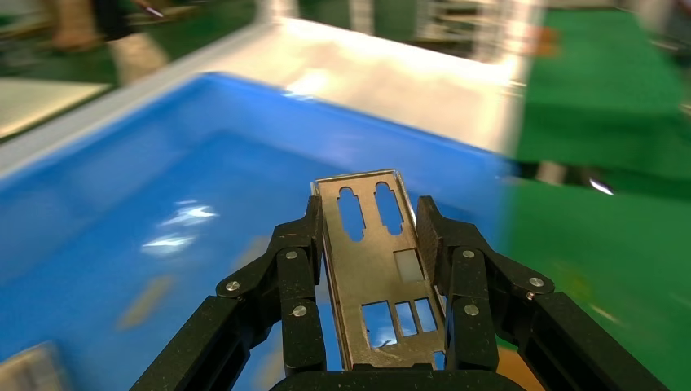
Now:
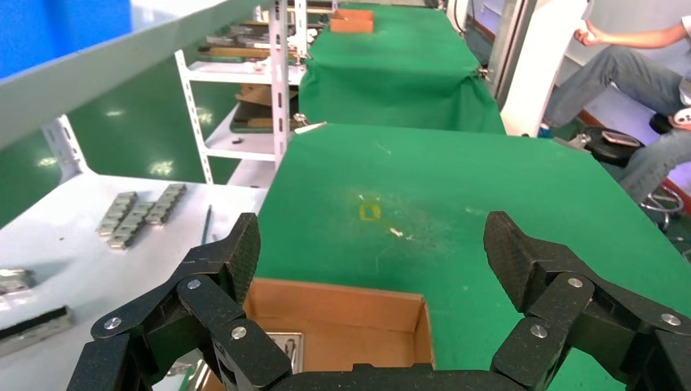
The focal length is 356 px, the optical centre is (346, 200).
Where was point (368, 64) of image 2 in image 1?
[551, 99]
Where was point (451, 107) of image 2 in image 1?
[643, 144]
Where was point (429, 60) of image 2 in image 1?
[623, 93]
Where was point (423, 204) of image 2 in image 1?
[629, 287]
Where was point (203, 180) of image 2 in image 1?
hidden
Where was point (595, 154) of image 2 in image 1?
out of view
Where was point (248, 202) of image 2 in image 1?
hidden
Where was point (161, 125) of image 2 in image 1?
hidden
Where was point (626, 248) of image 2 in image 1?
out of view
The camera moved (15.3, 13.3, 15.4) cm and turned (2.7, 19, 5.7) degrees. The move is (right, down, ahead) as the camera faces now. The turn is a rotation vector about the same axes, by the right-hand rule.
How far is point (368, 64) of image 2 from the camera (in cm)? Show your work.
In image 1: (551, 99)
Lens distortion: small
Without the rotation = (551, 99) rotated by (-2.7, -19, -5.7) degrees = (405, 115)
Shift in y = 115 − 64 = 51 px
Pixels from centre = 115 − 200 = -85 px
Depth = (focal length × move down − pixels from centre × move ahead) / shift = (356 × 13.3 − (-85) × 15.4) / 51 = (4734.8 − (-1309)) / 51 = 6043.8 / 51 = 118.5 cm
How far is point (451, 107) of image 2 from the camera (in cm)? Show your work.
In image 1: (643, 144)
Lens distortion: small
Without the rotation = (643, 144) rotated by (-2.7, -19, -5.7) degrees = (476, 151)
Shift in y = 151 − 107 = 44 px
Pixels from centre = 151 − 200 = -49 px
Depth = (focal length × move down − pixels from centre × move ahead) / shift = (356 × 13.3 − (-49) × 15.4) / 44 = (4734.8 − (-754.6)) / 44 = 5489.4 / 44 = 124.8 cm
